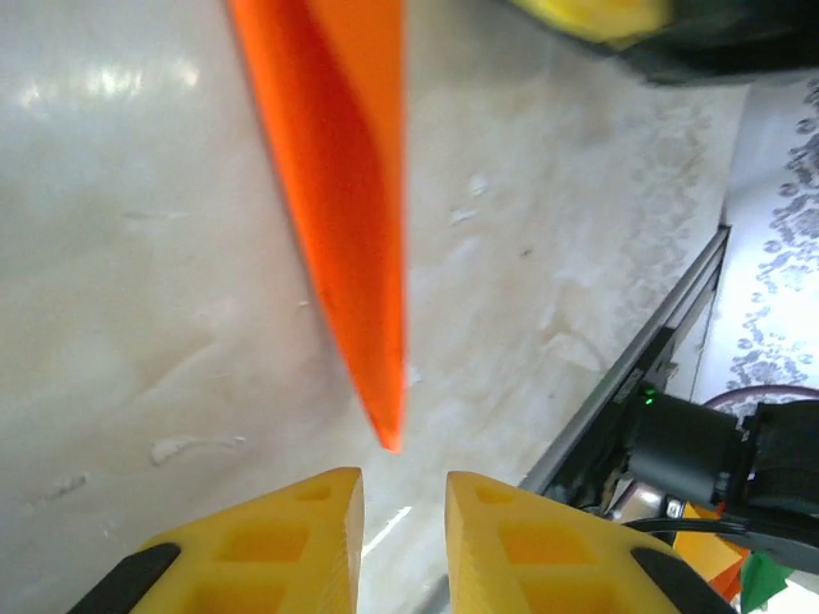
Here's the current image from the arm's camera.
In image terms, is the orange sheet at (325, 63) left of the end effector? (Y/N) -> Y.
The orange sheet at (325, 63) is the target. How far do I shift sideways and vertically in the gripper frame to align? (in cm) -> The gripper should go 1.4 centimeters left and 7.2 centimeters up.
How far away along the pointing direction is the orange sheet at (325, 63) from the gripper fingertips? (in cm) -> Still 2.6 centimeters.
